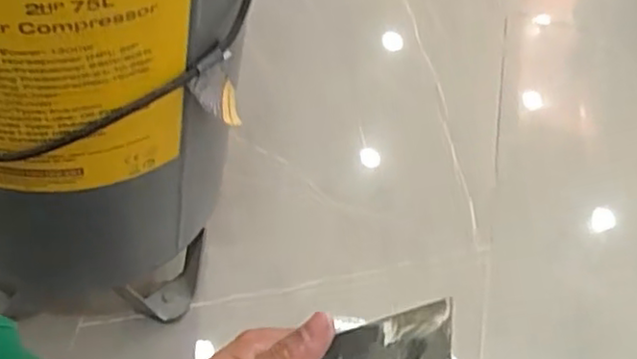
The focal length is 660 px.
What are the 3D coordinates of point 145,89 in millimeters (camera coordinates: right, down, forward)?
(-143, -73, 540)

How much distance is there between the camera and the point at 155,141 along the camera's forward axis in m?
0.605

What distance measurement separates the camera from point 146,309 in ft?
3.007

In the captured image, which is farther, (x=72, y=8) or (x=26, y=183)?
(x=26, y=183)

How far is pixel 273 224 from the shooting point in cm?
112.1

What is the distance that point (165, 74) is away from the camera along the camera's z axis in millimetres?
543

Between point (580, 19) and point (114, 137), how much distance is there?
6.123 ft

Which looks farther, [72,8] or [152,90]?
[152,90]

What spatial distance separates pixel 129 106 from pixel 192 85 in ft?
0.204

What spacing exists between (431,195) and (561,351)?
330 mm

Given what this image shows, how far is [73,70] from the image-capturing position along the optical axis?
1.609ft

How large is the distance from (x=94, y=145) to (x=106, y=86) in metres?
0.070

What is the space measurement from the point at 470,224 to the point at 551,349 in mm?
239

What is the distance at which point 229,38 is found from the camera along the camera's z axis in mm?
590

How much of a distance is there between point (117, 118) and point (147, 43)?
77mm

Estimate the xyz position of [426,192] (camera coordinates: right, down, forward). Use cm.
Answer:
(18.8, 2.7, 122.4)

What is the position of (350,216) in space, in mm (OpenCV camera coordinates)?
(51, 64, 1150)

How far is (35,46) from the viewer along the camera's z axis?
0.461 m

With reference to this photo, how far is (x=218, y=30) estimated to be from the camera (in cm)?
57.4

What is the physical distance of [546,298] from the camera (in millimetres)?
1150
